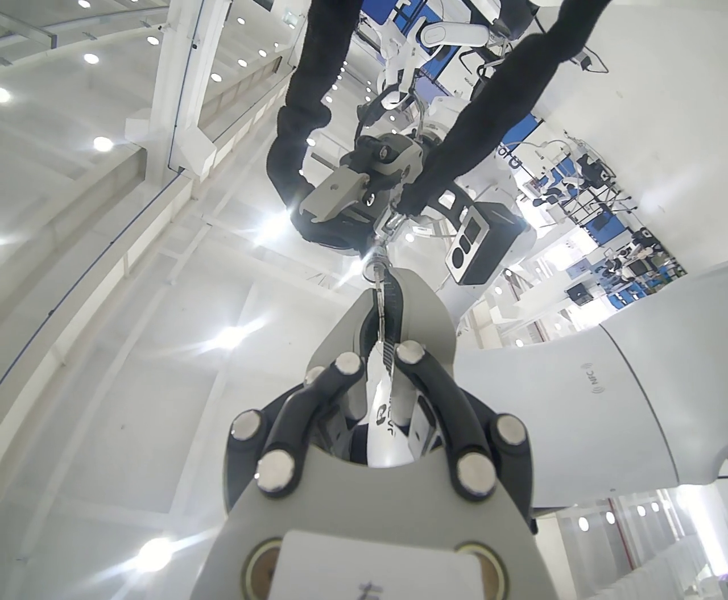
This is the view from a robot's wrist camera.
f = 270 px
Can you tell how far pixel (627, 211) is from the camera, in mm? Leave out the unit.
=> 2960
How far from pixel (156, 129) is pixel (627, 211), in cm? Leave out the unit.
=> 554.2
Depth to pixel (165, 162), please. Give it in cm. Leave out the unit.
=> 329.5
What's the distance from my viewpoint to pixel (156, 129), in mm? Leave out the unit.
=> 3054
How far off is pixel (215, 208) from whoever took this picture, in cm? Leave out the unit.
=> 393.7
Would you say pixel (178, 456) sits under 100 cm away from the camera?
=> Nope
